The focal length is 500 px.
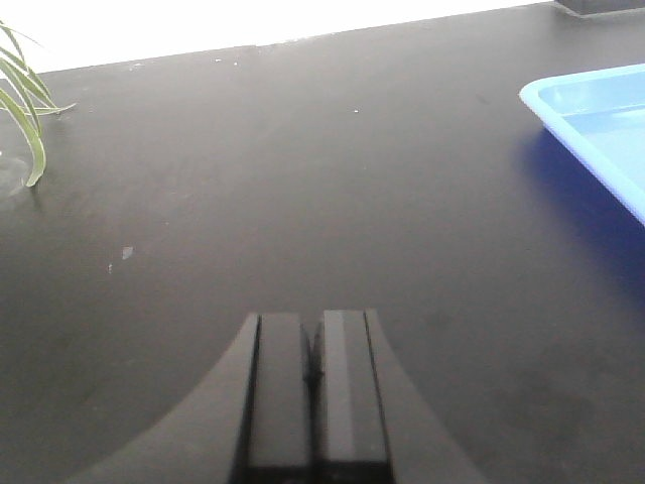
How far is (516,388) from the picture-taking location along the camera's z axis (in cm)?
23.8

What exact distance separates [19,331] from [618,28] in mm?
703

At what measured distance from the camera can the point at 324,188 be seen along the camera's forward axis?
0.405 metres

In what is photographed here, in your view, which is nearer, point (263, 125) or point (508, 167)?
point (508, 167)

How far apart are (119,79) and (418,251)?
55.0 centimetres

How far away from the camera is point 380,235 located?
1.129 feet

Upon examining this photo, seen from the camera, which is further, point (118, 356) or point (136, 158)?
point (136, 158)

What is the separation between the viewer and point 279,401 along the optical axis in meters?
0.085

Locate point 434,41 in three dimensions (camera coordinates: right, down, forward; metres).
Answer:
(0.163, -0.235, 0.659)

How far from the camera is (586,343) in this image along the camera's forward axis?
0.253 metres

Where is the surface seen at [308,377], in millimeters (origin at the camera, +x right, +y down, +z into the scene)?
(0, 29, 91)

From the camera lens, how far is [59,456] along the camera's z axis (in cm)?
24.2

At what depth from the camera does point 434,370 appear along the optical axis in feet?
0.824

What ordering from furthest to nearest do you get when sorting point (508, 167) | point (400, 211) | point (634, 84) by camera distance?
point (634, 84)
point (508, 167)
point (400, 211)

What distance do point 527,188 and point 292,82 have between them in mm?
338

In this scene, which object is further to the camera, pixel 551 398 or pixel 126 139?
pixel 126 139

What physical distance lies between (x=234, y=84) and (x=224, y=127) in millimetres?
125

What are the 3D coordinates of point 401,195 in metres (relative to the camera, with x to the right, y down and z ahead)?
(0.070, -0.019, 0.381)

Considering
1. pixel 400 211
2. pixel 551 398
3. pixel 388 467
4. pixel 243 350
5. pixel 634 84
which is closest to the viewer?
pixel 388 467

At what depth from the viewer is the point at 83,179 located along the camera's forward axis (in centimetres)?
47.2

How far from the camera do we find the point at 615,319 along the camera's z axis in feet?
0.859

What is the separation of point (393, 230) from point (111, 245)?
212 mm

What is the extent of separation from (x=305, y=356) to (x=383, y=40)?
66.3 centimetres
